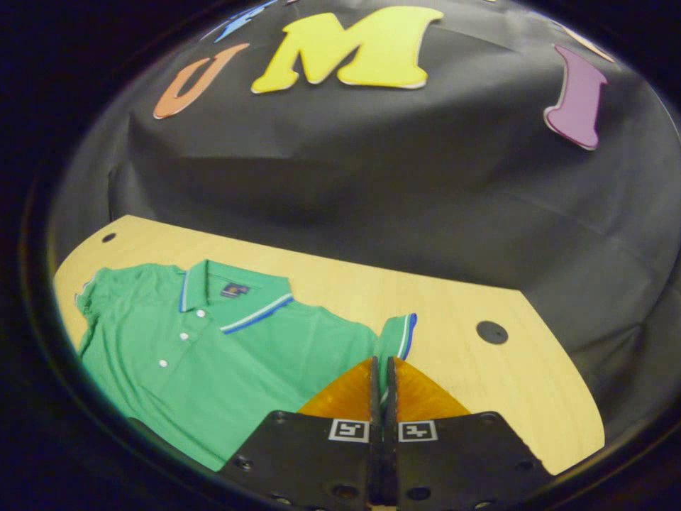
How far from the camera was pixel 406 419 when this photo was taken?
64 mm

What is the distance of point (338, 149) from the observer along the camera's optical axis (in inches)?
13.04

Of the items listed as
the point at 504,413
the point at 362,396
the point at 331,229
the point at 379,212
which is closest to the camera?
the point at 362,396

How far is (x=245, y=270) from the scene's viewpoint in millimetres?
336

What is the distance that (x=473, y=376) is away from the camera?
19.1cm

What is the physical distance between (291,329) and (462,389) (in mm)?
206

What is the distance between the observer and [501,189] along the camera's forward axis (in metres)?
0.287

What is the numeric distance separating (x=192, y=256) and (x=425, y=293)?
43.9 cm

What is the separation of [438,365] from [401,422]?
189mm

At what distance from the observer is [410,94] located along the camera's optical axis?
247 millimetres

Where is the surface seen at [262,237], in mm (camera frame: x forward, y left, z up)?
(482, 174, 45)

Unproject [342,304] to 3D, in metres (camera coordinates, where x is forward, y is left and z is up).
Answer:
(0.305, -0.002, -0.075)

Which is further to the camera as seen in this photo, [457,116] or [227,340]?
[457,116]

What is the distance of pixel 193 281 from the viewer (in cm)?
28.0

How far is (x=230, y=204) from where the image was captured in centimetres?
45.4

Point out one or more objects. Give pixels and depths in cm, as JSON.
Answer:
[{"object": "shirt", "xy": [215, 354], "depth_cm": 19.1}]

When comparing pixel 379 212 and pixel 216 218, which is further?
pixel 216 218

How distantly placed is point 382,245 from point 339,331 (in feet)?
0.729
